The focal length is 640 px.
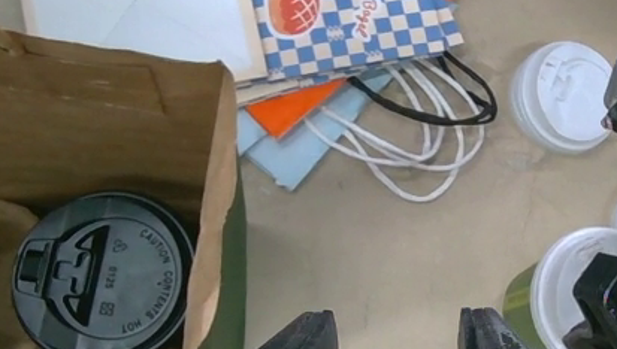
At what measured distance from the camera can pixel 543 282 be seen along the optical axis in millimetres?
347

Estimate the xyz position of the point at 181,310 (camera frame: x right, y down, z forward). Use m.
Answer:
(-0.059, 0.066, 0.321)

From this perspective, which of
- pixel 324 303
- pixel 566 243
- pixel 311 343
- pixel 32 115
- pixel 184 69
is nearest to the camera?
pixel 311 343

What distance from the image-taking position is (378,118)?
1.619 feet

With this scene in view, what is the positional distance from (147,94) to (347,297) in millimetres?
256

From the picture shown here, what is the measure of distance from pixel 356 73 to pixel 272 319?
0.605ft

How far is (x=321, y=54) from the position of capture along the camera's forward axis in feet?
1.523

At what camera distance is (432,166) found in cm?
47.5

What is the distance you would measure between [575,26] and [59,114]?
1.379ft

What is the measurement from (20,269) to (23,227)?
100 millimetres

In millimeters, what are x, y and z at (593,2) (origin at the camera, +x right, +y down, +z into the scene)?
(247, -151, 530)

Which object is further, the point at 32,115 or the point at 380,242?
the point at 380,242

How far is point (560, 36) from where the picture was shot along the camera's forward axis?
0.520 meters

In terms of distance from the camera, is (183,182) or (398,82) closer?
(183,182)

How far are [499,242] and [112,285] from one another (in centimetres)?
27.9

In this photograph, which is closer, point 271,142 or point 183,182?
point 183,182

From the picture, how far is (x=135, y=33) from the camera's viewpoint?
472 mm

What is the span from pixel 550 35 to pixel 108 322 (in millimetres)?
403

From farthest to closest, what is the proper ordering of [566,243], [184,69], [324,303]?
[324,303] → [566,243] → [184,69]

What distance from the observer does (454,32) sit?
481 mm

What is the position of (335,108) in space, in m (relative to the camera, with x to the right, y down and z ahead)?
(0.022, -0.049, 0.485)

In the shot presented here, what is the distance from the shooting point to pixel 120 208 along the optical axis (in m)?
0.333

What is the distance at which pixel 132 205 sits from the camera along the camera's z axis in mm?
333
